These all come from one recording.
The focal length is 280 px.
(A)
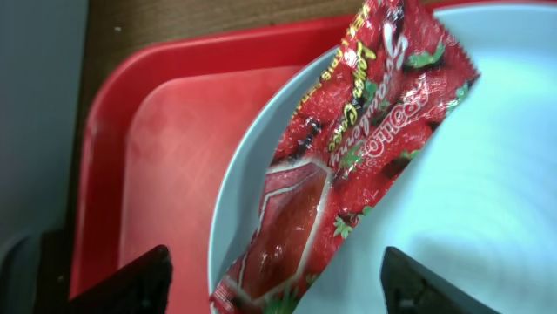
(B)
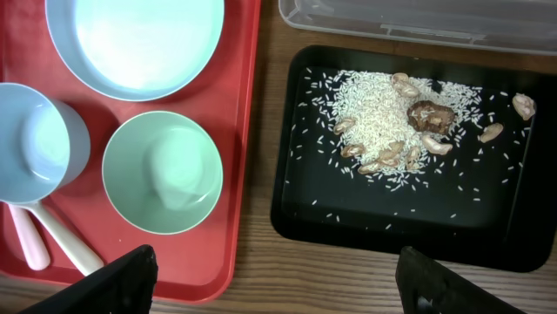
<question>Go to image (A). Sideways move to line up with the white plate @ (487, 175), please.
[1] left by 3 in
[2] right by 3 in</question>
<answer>2</answer>
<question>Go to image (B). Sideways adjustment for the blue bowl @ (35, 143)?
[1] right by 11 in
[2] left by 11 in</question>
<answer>2</answer>
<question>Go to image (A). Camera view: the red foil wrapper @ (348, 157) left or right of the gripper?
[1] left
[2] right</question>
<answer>2</answer>
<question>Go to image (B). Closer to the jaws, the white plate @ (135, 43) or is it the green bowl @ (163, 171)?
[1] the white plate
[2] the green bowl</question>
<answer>2</answer>
